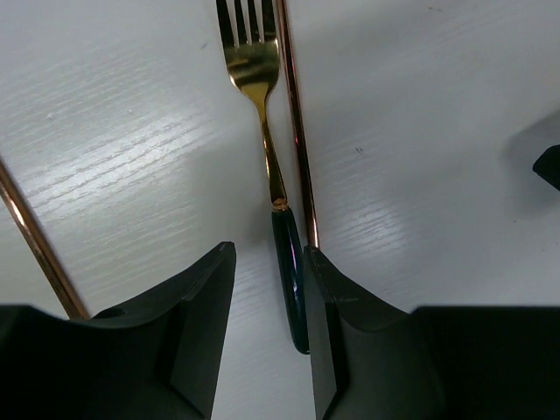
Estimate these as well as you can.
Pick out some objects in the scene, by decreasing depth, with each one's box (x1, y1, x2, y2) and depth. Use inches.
1. black object: [272, 208, 309, 354], 6.7 in
2. copper metal straw: [276, 0, 319, 248], 6.1 in
3. copper metal straw: [0, 158, 90, 319], 6.1 in
4. gold fork: [217, 0, 309, 354], 6.0 in
5. black object: [533, 145, 560, 191], 5.8 in

